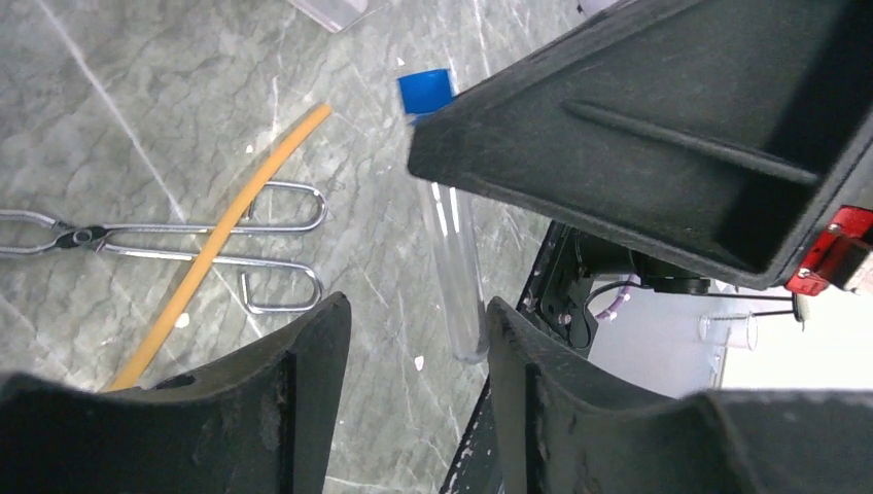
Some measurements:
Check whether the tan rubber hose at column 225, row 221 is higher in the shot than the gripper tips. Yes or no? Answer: Yes.
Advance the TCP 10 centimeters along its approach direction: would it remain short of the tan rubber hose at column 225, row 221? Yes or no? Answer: No.
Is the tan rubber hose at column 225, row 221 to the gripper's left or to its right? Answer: Left.
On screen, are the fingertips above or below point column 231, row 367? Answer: Above.
